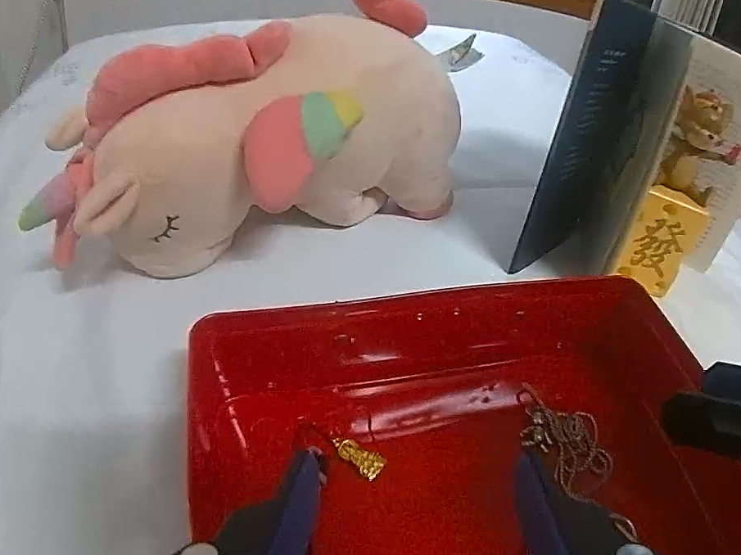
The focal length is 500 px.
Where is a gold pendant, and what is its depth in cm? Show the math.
Pixel: (362, 457)
Opposite edges: (337, 439), (380, 474)
Apparent span = sqrt((380 - 337)^2 + (474 - 439)^2) = 55 px
Physical span: about 2.8 cm
Distance from the camera = focal length * physical span / apparent span = 500 * 2.8 / 55 = 25.5 cm
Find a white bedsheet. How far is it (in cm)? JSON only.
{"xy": [5, 376], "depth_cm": 24.3}
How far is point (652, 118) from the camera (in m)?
0.273
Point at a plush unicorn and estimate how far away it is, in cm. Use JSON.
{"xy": [268, 129], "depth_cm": 25.9}
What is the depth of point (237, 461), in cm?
24.1
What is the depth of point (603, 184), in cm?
35.4
